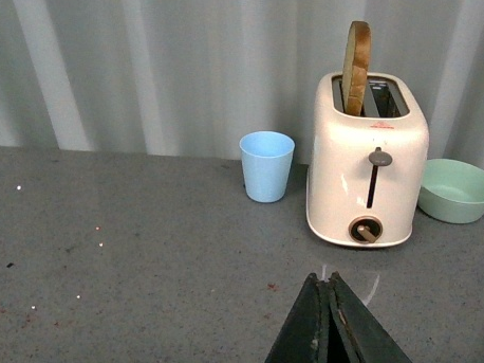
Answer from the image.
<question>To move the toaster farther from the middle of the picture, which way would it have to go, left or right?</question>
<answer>right</answer>
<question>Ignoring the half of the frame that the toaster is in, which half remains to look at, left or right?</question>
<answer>left</answer>
